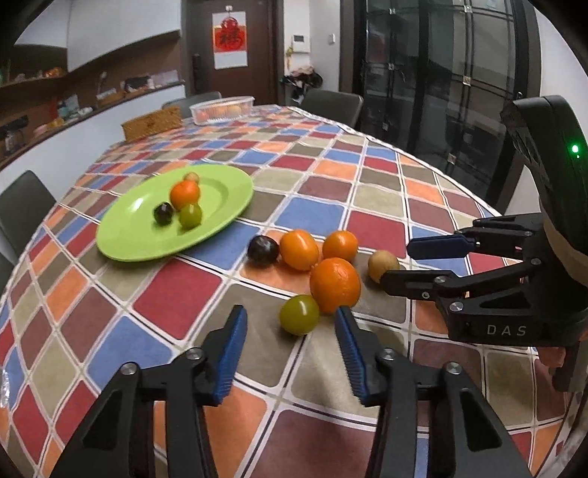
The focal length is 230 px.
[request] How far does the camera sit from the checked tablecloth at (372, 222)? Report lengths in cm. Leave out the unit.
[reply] 26
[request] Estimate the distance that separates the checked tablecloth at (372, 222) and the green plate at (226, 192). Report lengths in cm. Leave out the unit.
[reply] 19
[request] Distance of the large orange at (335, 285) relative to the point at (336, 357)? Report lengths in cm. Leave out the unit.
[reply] 5
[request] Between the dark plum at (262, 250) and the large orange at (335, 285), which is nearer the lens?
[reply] large orange
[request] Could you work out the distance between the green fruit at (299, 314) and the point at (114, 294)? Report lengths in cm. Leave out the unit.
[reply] 18
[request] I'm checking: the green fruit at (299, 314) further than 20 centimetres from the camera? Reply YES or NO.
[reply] NO.
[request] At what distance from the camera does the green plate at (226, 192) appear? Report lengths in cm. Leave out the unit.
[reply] 29
